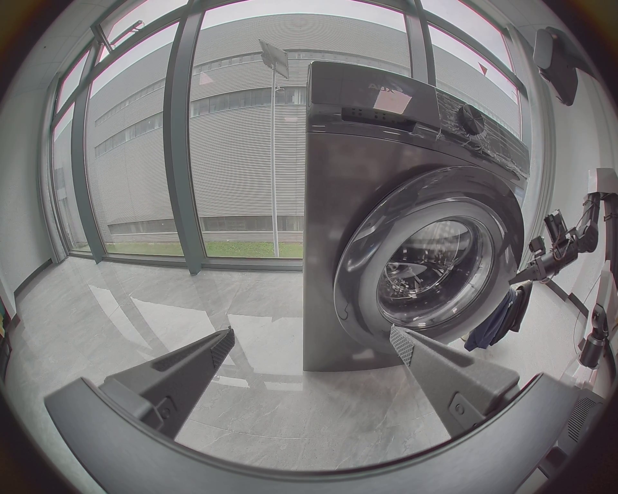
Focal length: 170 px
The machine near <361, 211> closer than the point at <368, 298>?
yes
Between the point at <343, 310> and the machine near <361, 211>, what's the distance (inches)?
about 8 inches
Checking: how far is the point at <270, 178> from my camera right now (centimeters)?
about 95 centimeters
